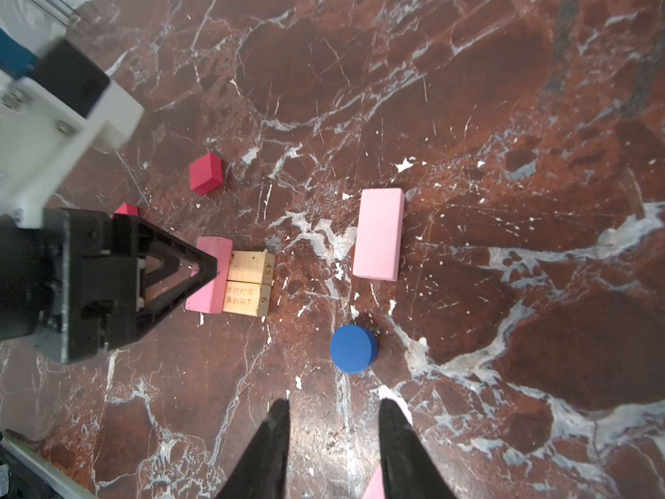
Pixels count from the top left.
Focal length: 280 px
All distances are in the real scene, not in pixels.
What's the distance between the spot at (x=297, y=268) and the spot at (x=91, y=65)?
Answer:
171 millimetres
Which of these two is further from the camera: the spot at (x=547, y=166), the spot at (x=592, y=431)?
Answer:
The spot at (x=547, y=166)
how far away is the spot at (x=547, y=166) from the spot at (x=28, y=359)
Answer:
629 millimetres
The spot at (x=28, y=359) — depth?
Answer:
388 millimetres
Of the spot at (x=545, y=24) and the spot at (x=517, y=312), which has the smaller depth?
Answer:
The spot at (x=517, y=312)
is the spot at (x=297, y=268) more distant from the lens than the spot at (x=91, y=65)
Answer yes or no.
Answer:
Yes
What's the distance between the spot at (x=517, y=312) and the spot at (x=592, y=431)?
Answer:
62 millimetres
